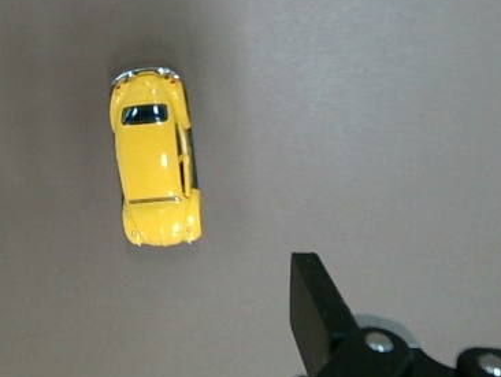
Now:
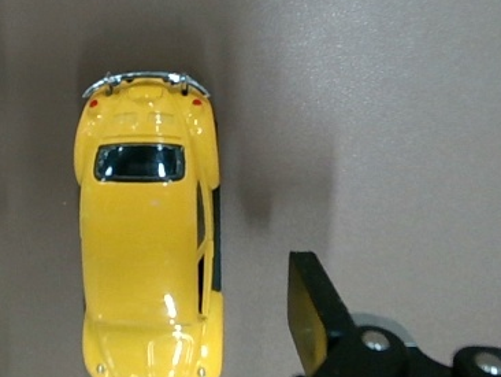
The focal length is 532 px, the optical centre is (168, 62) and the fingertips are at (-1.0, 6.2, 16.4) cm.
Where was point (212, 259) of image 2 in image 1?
[189, 166]
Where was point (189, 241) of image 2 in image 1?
[173, 152]
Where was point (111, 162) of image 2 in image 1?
[130, 115]
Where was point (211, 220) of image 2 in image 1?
[186, 144]
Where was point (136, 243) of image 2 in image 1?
[146, 156]
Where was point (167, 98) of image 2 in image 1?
[157, 80]
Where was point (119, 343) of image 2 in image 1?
[143, 214]
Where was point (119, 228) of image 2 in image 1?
[137, 149]
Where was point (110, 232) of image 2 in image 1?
[132, 151]
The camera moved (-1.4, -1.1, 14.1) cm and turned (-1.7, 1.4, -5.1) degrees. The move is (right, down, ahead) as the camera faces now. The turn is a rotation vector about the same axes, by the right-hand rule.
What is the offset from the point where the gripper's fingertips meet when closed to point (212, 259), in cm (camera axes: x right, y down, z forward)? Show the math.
Match in image 1: (189, 166)
Lens distortion: small
Without the rotation = (189, 166) rotated by (1.7, -1.4, 5.1) degrees = (167, 151)
Shift in y = 151 − 259 = -108 px
Pixels from centre = 151 − 62 = 89 px
Depth = (focal length × move down − pixels from centre × move ahead) / shift = (532 × (-1.1) − 89 × 14.1) / (-108) = (-585.2 − 1254.9) / (-108) = -1840.1 / (-108) = 17.0 cm
Right of the camera = (x − centre x) × depth / focal length = (212 − 168) × 17.0 / 532 = 1.4 cm
Down from the camera = (y − centre y) × depth / focal length = (259 − 62) × 17.0 / 532 = 6.3 cm
Offset = (right, down, depth) − fingertips = (1.4, 6.3, 17.0) − (-1.0, 6.2, 16.4) = (2.4, 0.1, 0.6) cm
Would the fingertips close on that exact spot? maybe
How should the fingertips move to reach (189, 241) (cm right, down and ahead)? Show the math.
Match in image 1: (173, 152)
Lens distortion: small
Without the rotation = (173, 152) rotated by (1.7, -1.4, 5.1) degrees = (153, 135)
Shift in y = 135 − 241 = -106 px
Pixels from centre = 135 − 62 = 73 px
Depth = (focal length × move down − pixels from centre × move ahead) / shift = (532 × (-1.1) − 73 × 14.1) / (-106) = (-585.2 − 1029.3) / (-106) = -1614.5 / (-106) = 15.2 cm
Right of the camera = (x − centre x) × depth / focal length = (189 − 168) × 15.2 / 532 = 0.6 cm
Down from the camera = (y − centre y) × depth / focal length = (241 − 62) × 15.2 / 532 = 5.1 cm
Offset = (right, down, depth) − fingertips = (0.6, 5.1, 15.2) − (-1.0, 6.2, 16.4) = (1.6, -1.1, -1.2) cm
Would the fingertips close on that exact spot? maybe
